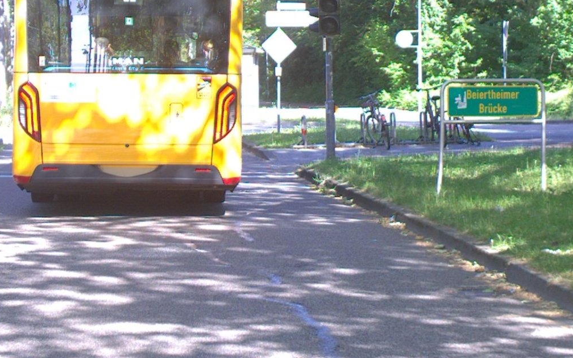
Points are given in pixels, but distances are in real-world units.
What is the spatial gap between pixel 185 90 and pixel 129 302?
7655mm

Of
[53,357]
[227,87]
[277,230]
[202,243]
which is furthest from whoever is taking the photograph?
[227,87]

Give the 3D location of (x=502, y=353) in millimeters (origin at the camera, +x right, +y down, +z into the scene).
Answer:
(1204, 964, 10983)

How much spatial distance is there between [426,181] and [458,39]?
51.4 meters

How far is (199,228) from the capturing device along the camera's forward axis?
19.9m

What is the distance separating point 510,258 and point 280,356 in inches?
199

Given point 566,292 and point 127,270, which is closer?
point 566,292

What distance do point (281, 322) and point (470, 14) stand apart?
217 ft

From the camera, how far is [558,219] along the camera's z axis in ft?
56.6

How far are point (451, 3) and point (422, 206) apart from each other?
57.8 metres

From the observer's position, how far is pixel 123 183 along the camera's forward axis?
2107 centimetres

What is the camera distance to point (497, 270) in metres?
15.6

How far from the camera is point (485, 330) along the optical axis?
471 inches

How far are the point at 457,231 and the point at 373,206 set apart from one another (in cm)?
535

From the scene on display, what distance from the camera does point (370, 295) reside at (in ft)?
45.3

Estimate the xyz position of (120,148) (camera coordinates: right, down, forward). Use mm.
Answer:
(-1775, -329, 20744)

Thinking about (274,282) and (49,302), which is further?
(274,282)

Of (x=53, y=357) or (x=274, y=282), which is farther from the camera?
(x=274, y=282)

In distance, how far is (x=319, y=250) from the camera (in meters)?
17.3

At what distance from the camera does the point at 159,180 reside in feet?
68.4

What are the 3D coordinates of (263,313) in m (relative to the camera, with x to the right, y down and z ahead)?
(-0.15, 0.87, 12.72)

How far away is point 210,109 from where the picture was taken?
20798 mm

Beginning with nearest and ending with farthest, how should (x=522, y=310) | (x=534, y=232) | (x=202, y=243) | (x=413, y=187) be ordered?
(x=522, y=310) < (x=534, y=232) < (x=202, y=243) < (x=413, y=187)
